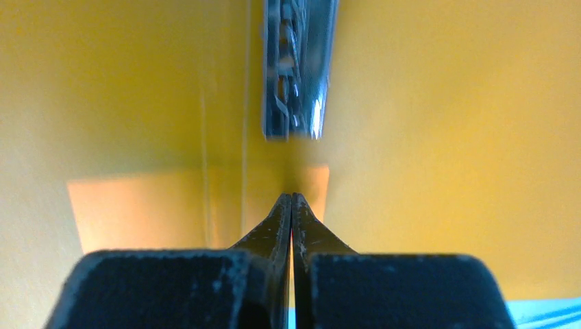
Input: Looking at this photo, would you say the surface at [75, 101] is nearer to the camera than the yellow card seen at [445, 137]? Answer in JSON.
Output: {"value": true}
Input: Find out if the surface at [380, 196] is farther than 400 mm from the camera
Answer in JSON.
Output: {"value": false}
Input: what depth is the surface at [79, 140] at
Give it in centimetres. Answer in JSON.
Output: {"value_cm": 12.2}
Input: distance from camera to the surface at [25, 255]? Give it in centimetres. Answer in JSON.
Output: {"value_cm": 13.9}
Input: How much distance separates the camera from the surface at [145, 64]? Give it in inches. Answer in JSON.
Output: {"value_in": 4.5}
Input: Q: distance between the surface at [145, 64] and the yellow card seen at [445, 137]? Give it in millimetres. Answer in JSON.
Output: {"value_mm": 139}
